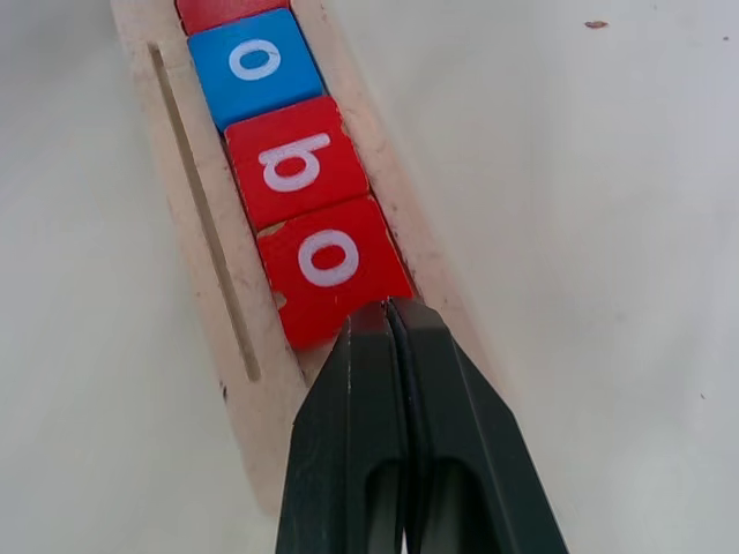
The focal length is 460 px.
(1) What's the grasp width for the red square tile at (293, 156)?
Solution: 0.029 m
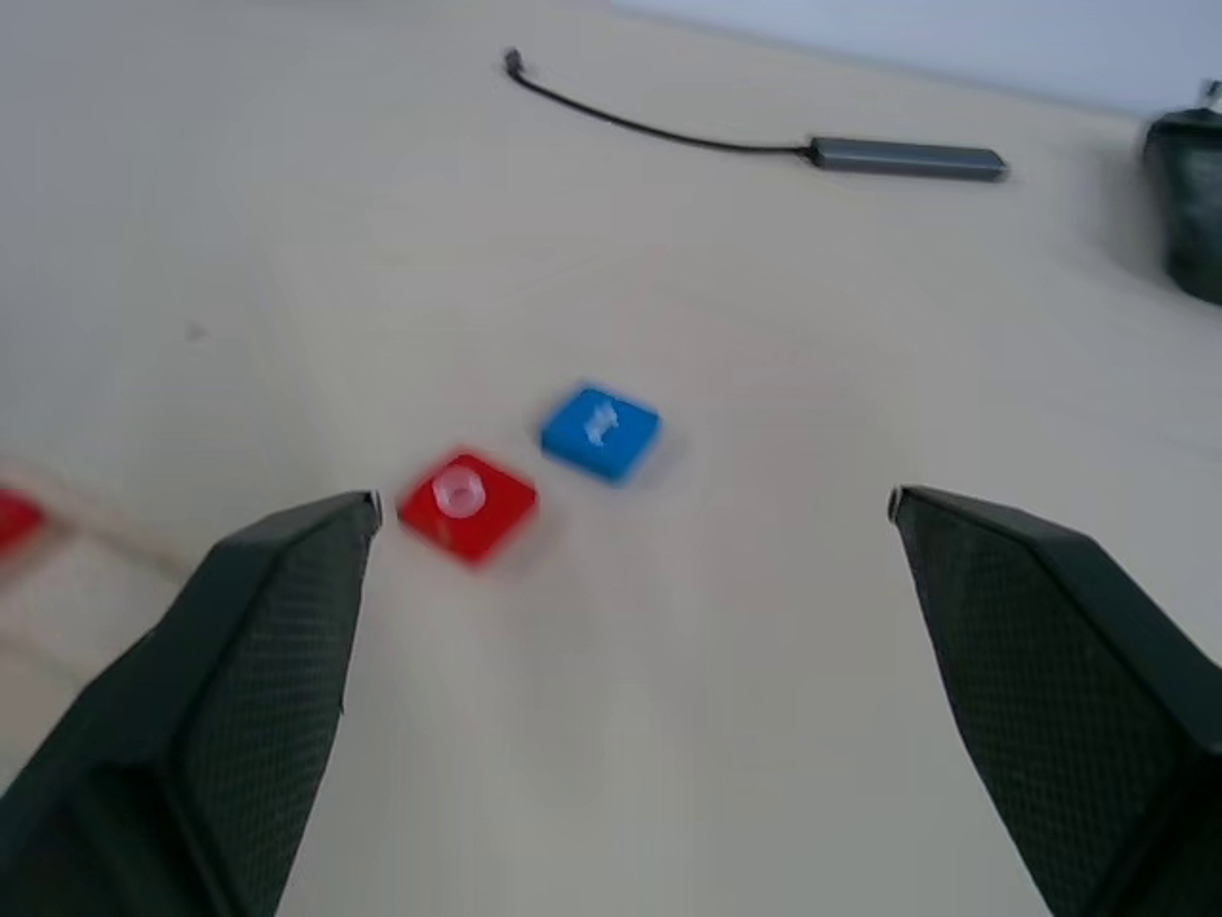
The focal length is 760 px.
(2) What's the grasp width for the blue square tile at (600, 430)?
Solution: 0.034 m
